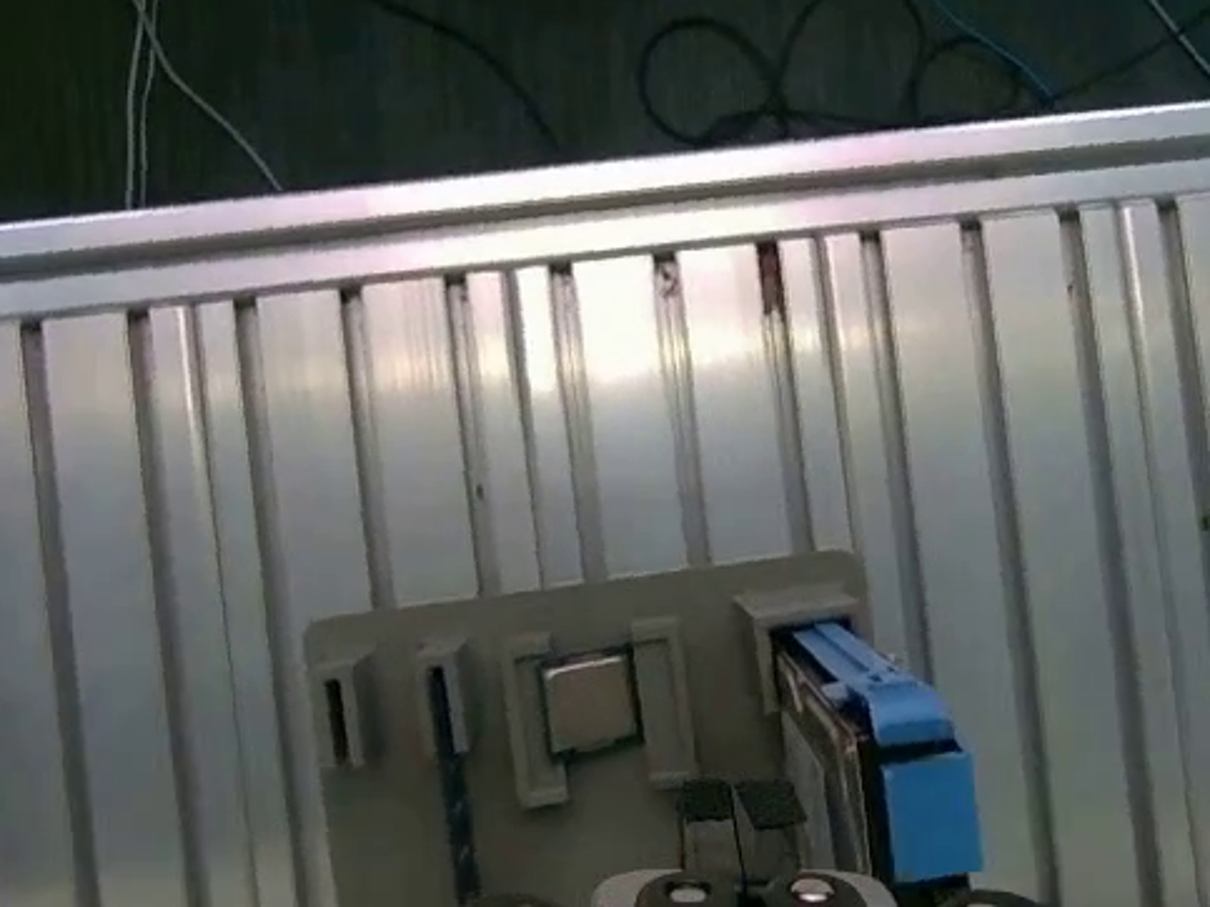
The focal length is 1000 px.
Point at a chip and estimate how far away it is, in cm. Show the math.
Location: (587, 702)
Edges: (585, 657), (596, 752)
Span in pixels = √((596 − 585)² + (752 − 657)²) = 96 px
Real span ≈ 3.4 cm
Distance from the camera = focal length × real span ÷ span in pixels = 1000 × 3.4 ÷ 96 = 35.4 cm
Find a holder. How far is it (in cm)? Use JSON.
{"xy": [602, 620], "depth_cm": 36.6}
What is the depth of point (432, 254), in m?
0.379
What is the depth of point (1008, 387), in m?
0.386
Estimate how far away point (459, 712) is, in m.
0.342
